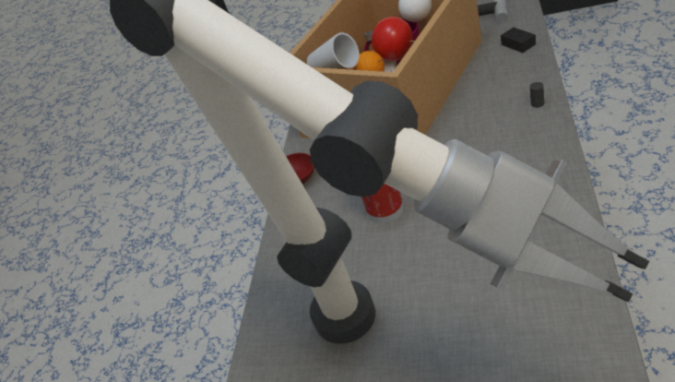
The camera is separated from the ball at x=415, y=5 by one hundred twenty-eight centimetres.
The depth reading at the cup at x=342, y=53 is one hundred twenty centimetres.
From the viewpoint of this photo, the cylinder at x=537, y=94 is one hundred fourteen centimetres away.
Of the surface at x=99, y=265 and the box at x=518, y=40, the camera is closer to the box at x=518, y=40.
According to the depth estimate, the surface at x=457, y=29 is one hundred twenty-four centimetres from the camera.
